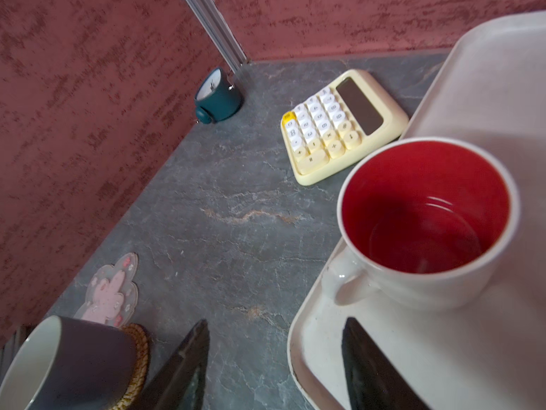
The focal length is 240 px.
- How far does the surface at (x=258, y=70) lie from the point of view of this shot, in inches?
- 19.6 inches
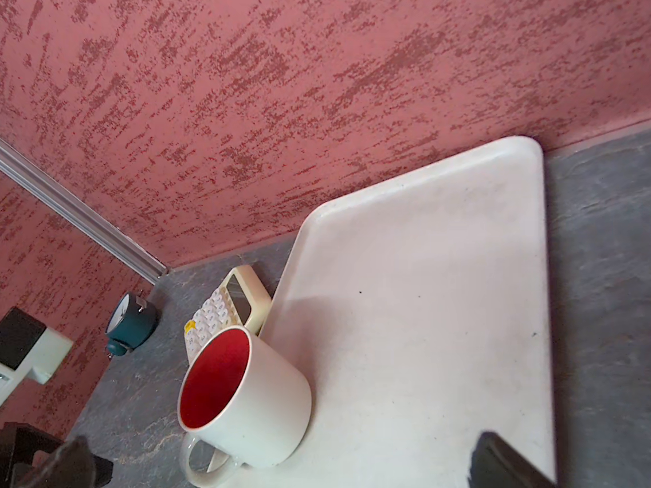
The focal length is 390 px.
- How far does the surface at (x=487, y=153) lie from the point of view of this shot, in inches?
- 14.7 inches
